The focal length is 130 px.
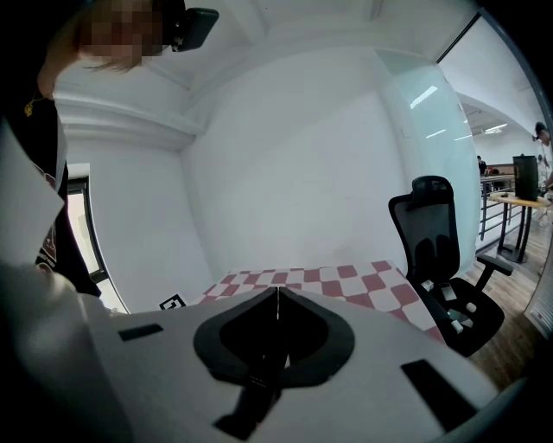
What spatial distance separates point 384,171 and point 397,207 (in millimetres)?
388

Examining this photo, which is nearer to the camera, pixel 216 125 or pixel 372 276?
pixel 372 276

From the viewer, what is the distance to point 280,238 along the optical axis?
115.1 cm

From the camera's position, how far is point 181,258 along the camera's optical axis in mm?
1226

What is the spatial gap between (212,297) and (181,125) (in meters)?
1.500

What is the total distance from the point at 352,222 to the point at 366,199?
21.0cm

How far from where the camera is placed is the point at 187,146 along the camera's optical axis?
4.177 feet

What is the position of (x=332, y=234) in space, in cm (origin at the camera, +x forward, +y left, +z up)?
(101.1, -44.1, -10.3)

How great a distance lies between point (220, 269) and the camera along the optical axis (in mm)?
1479

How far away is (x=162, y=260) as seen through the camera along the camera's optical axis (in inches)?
39.89

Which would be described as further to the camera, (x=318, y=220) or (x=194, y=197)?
(x=194, y=197)

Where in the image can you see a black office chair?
[441, 250]

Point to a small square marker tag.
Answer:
(173, 302)

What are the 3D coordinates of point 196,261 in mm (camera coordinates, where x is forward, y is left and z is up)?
(1394, 973, -485)

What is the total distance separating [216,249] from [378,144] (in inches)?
72.84

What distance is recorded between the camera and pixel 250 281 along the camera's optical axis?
54.9 cm

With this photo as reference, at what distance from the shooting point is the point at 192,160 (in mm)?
1287

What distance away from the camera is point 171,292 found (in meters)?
1.015

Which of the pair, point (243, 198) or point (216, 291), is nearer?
point (216, 291)
